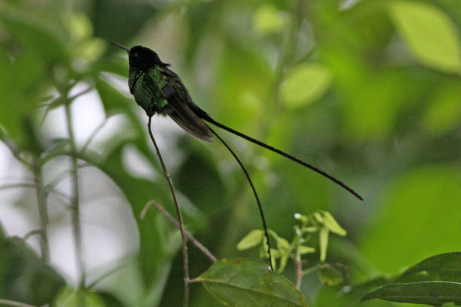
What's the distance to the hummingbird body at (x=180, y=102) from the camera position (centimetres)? about 53.4 cm
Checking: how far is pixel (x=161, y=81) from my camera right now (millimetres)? about 545 mm
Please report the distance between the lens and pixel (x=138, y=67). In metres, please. about 0.559 m
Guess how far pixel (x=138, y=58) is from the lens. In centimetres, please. about 56.1 cm
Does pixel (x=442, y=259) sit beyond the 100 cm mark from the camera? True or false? false
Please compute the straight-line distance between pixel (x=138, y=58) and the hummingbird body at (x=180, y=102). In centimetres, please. about 5.1 cm
